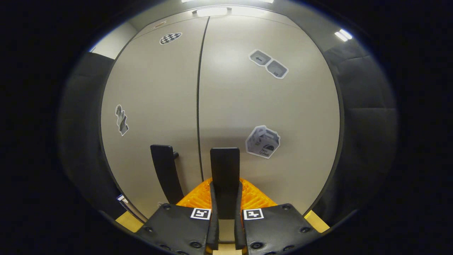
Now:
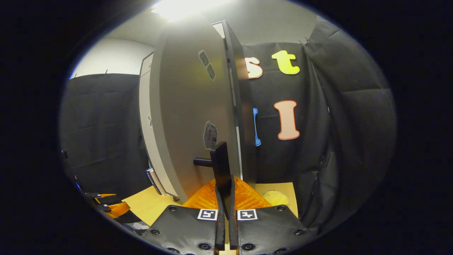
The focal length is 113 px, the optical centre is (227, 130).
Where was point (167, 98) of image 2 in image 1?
moved
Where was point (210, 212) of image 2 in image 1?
on the gripper
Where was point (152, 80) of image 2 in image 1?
moved
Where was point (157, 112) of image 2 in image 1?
moved
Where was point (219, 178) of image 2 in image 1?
on the gripper
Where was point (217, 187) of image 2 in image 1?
on the gripper
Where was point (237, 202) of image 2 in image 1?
on the gripper
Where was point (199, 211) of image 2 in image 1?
on the gripper
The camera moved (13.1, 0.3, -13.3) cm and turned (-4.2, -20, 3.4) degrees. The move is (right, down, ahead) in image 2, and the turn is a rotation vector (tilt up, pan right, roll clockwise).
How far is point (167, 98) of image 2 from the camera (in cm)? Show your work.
Match in image 1: it moved, so can't triangulate
Estimated depth ≈ 8.8 cm
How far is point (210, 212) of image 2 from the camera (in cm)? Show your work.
Match in image 1: it moves with the camera, so can't triangulate
Estimated depth ≈ 6.0 cm
